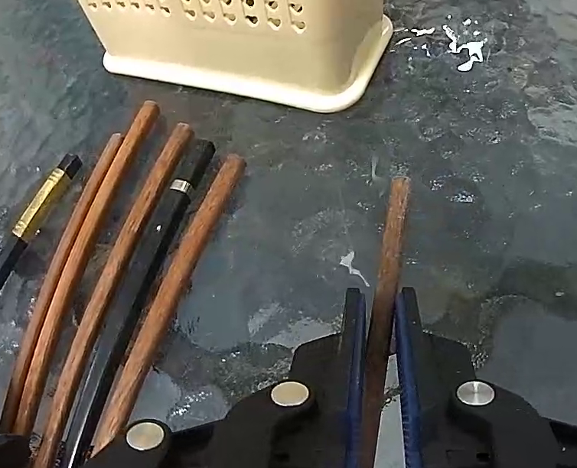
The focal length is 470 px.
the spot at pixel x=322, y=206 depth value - 155 mm.
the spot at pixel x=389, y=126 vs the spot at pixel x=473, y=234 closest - The spot at pixel x=473, y=234.
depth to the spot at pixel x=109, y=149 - 175 mm.
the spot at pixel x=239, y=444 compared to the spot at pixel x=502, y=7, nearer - The spot at pixel x=239, y=444.
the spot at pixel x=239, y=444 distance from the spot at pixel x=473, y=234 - 102 mm.
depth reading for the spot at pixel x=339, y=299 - 139 mm.
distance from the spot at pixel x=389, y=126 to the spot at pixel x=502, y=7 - 99 mm.
